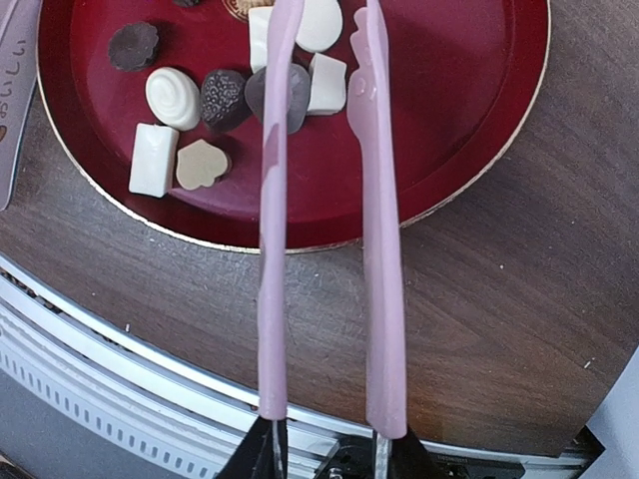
(1) offset fingertips→the red plate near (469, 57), gripper frame, all three axes
[centimeters] Roughly is fine.
Solution: right by 8 cm / up by 12 cm / forward by 13 cm
(2) Relative to the TCP, is the chocolate near (134, 42) off to the right?
Solution: no
(3) How far should the fingers shift up or down, in the wrist frame, to be in line with the chocolate near (134, 42), in centimeters? Roughly is fine.
Solution: up by 12 cm
(4) How far does the TCP still need to travel forward to reach the level of the chocolate near (134, 42), in centimeters? Roughly is fine.
Solution: about 10 cm
